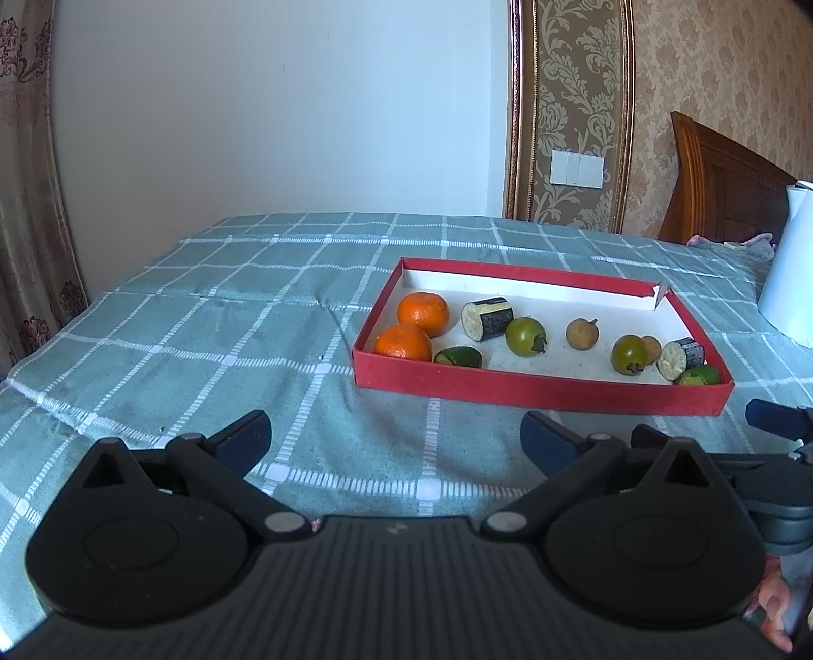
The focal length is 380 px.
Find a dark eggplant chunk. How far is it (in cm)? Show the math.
Pixel: (487, 319)
Opposite edges: (462, 324), (513, 315)
Size in pixels = √((513 − 462)² + (324 − 315)²) = 52 px
Physical size ≈ 4.5 cm
Depth = focal length × physical size / size in pixels = 380 × 4.5 / 52 = 32.9 cm
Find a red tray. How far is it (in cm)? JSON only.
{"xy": [534, 393], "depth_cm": 24.5}
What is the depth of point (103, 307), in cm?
38.9
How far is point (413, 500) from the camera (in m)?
0.19
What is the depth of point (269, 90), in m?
0.74
